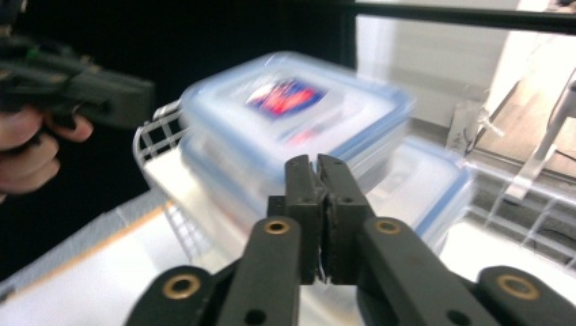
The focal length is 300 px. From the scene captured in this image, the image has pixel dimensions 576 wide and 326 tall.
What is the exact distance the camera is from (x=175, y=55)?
1135mm

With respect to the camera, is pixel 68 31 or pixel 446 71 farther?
pixel 446 71

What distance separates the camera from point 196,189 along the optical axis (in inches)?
11.59

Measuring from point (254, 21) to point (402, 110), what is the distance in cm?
133.7

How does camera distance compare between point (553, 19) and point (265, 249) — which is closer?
point (265, 249)

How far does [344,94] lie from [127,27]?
41.18 inches

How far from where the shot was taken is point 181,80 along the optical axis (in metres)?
1.197

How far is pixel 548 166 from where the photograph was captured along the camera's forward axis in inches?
55.91

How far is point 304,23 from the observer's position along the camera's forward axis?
1346 mm

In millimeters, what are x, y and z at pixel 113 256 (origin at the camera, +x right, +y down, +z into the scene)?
(-292, 157, 492)

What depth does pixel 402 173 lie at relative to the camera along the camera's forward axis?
18.7 centimetres

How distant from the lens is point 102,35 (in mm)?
923

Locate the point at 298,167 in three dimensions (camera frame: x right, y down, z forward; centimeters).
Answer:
(0.4, 0.2, 9.7)

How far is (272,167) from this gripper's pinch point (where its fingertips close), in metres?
0.035

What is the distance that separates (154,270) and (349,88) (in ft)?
1.409

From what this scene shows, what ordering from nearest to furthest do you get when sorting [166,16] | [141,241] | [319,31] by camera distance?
[141,241] → [166,16] → [319,31]

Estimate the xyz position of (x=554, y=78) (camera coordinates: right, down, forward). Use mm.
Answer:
(1841, -583, 2020)

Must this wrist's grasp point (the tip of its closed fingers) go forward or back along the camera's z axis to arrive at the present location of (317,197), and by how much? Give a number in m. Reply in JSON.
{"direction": "back", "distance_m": 0.032}

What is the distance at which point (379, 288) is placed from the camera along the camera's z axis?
0.201 ft

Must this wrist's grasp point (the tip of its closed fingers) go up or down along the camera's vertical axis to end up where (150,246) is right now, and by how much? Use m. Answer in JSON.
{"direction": "down", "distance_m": 0.136}

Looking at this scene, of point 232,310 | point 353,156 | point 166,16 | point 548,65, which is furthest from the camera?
point 548,65

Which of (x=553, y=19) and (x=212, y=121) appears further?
(x=553, y=19)

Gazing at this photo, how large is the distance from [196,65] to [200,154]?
1.138m

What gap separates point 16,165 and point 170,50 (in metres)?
1.038

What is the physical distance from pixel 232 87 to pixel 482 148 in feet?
5.663

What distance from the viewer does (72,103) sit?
0.167m

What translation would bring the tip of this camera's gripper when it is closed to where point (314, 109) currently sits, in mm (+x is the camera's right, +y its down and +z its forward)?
(7, -38, 63)
